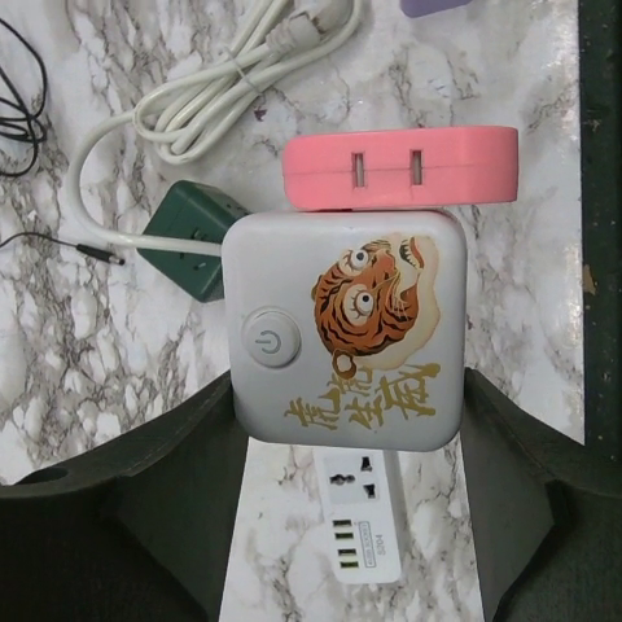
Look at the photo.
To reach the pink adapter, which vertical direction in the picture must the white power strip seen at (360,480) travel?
up

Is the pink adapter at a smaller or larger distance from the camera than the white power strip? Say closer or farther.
closer

